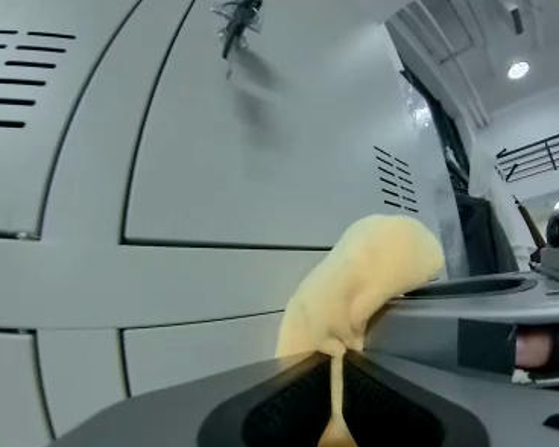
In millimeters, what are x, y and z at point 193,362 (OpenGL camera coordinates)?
(-36, -54, -83)

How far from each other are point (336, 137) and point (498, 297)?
0.496 ft

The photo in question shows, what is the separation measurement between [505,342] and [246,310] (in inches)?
4.03

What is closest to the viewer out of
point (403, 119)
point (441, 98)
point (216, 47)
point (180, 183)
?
point (180, 183)

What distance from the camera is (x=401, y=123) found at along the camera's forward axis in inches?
10.13

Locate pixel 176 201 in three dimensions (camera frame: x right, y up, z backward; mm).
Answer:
(-44, 10, -99)

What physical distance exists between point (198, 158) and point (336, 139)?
0.351ft

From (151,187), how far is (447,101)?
217.00 inches

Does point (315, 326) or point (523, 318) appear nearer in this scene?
point (523, 318)

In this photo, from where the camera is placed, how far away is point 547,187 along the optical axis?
115.83 inches

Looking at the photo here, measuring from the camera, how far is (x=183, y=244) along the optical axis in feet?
0.315

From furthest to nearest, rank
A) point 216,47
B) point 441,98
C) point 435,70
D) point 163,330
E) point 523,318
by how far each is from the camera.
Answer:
point 441,98 > point 435,70 > point 216,47 > point 163,330 > point 523,318

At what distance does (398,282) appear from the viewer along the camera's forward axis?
0.092m

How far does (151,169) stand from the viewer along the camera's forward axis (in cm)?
9.7

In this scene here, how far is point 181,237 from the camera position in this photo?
0.316 ft

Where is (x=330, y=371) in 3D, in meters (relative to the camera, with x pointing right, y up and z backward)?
(0.021, -0.069, -0.093)

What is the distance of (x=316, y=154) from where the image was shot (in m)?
0.153

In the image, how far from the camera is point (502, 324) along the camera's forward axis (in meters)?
0.047

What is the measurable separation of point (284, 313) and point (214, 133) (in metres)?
0.097

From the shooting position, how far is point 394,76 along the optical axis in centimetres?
30.1

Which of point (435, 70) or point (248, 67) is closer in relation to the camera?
point (248, 67)

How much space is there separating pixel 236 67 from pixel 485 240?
0.994 m

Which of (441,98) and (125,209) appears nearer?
(125,209)
